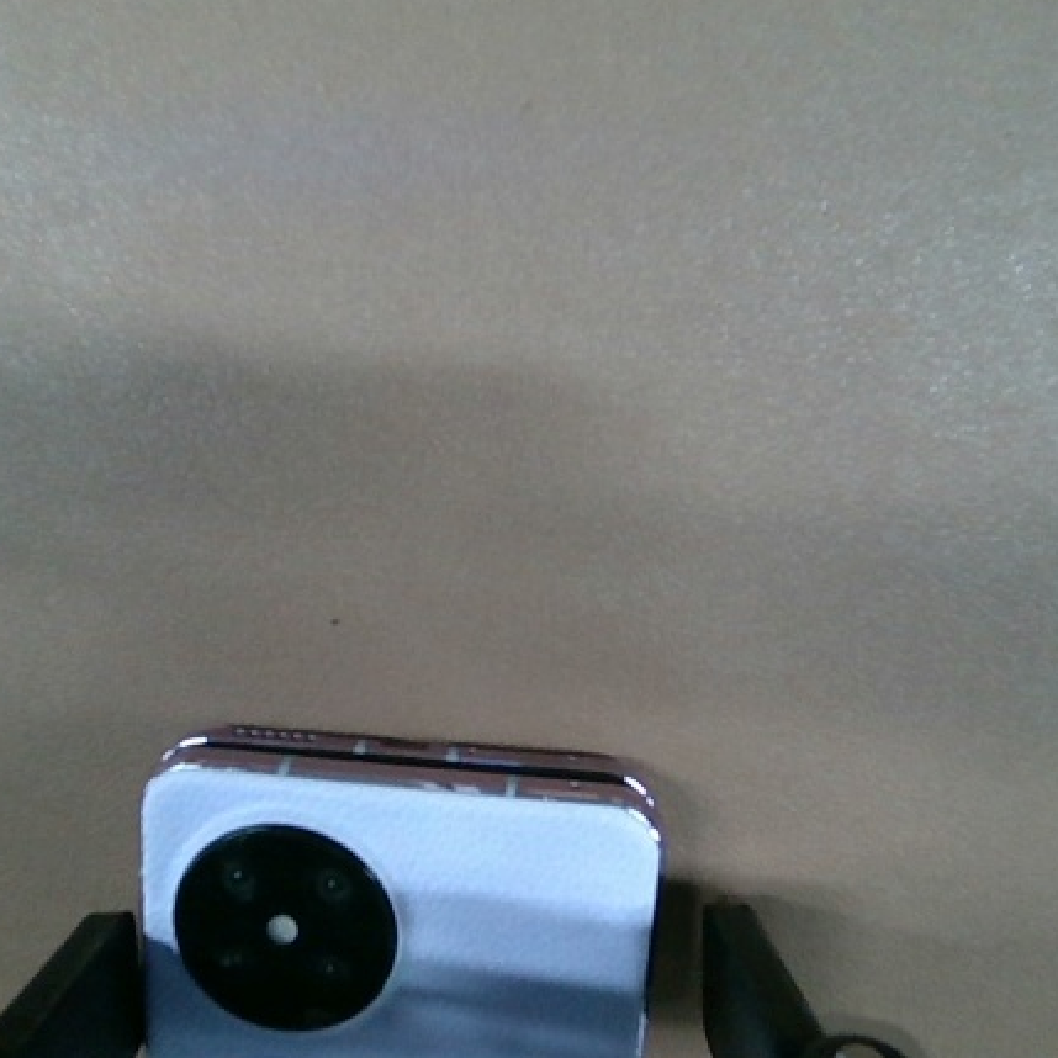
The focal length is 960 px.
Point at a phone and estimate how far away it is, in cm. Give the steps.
Location: (395, 930)
Endpoints: (146, 945), (649, 945)
Size in the image = 649 - 146 = 503 px
Physical size ≈ 6.8 cm
Depth = focal length × physical size / size in the image = 960 × 6.8 / 503 = 13.0 cm
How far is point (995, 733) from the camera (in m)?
0.133
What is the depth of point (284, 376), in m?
0.131
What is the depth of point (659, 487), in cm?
13.0
